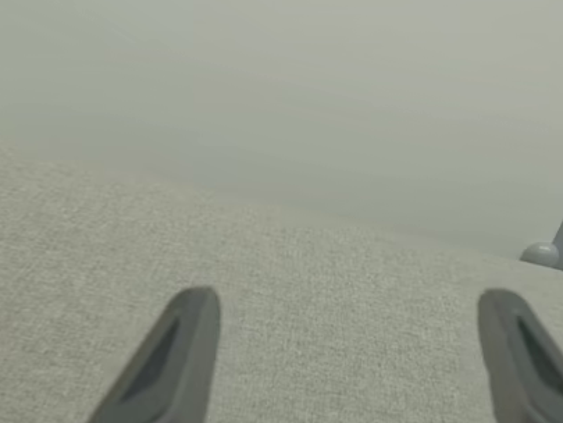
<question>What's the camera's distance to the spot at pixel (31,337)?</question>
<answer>11.0 in.</answer>
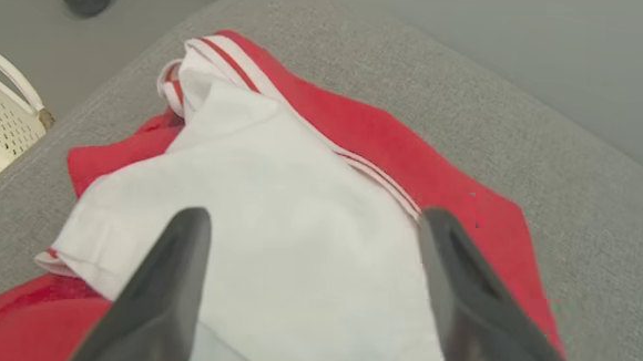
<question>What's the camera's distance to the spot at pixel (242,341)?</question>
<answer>6.0 in.</answer>
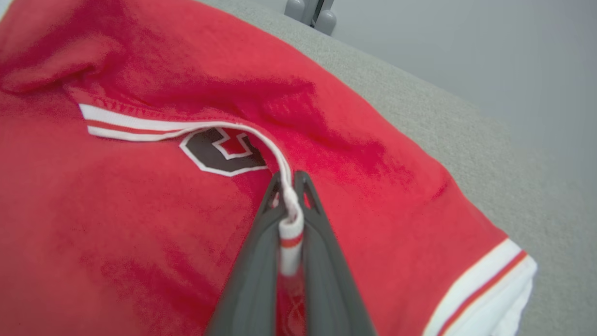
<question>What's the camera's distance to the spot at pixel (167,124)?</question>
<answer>5.0 in.</answer>
